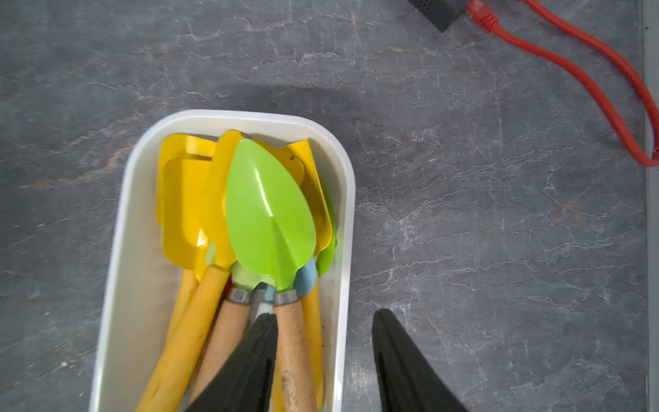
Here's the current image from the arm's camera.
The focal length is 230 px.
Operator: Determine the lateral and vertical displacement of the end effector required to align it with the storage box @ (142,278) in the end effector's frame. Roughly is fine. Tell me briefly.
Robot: It's 14 cm left and 4 cm down.
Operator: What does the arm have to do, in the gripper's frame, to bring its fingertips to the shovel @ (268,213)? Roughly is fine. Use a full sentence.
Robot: The shovel @ (268,213) is 4 cm left, 1 cm up and 7 cm forward.
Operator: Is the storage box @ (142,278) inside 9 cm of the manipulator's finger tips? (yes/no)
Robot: no
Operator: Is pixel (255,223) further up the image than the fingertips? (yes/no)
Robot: Yes.
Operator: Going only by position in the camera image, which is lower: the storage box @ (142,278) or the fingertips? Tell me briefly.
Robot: In the camera image, the fingertips appear lower than the storage box @ (142,278).
